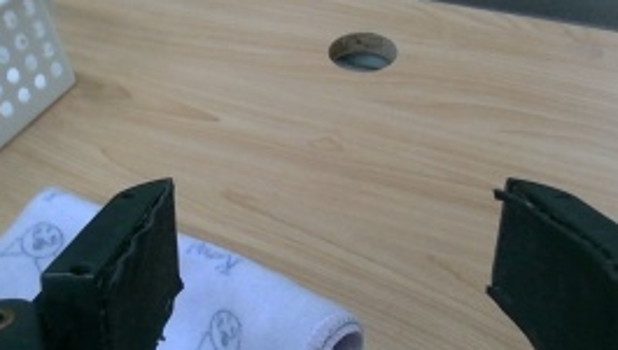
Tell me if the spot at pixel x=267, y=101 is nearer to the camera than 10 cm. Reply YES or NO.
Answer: NO
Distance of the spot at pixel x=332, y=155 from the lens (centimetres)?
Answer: Close to 30.1 cm.
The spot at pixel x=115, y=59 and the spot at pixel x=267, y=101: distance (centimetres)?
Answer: roughly 13.1 cm
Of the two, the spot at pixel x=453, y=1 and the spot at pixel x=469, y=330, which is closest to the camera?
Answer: Looks like the spot at pixel x=469, y=330.
